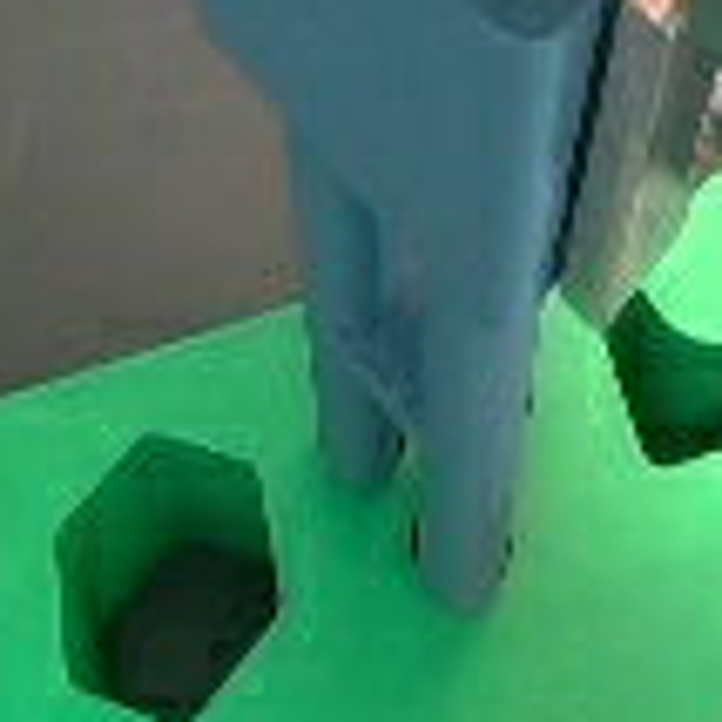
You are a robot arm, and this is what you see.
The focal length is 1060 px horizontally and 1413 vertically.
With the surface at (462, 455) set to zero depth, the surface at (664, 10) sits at -7.9cm.
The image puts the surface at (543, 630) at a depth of 23.5cm.
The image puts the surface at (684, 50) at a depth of 10.7cm.
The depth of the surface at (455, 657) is 23.4cm.
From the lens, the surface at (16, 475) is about 25.2cm away.
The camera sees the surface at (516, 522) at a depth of 24.5cm.
